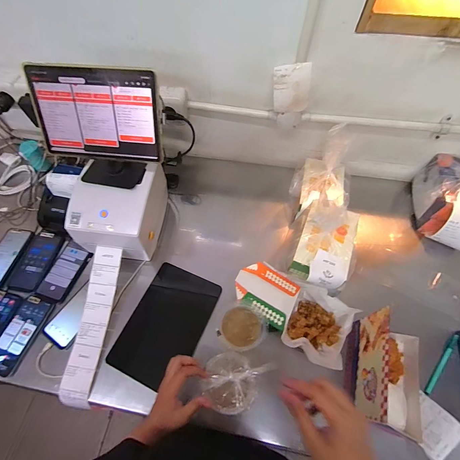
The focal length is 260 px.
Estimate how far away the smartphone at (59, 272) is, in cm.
65.1
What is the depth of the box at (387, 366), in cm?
46.3
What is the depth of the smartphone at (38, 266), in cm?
67.3
